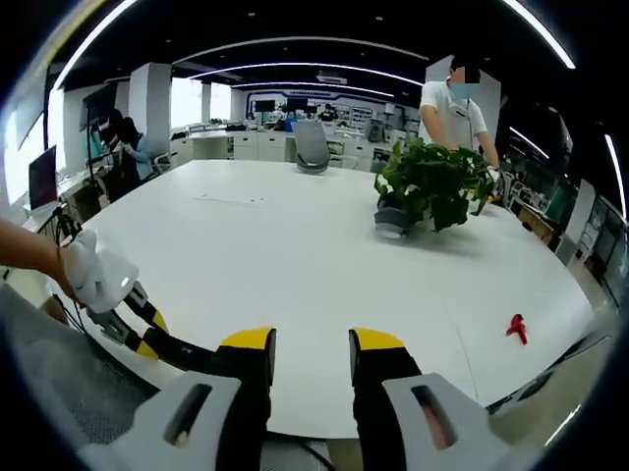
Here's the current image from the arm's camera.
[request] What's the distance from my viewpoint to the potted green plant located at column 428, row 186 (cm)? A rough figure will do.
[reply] 49 centimeters
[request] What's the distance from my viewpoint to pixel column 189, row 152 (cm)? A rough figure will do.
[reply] 269 centimeters
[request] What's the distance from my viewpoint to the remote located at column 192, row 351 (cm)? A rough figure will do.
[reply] 21 centimeters
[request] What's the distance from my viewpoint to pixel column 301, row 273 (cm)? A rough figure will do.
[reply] 40 centimeters
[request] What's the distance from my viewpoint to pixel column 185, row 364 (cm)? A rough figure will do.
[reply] 20 centimeters
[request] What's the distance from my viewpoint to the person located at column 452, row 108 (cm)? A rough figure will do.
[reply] 85 centimeters
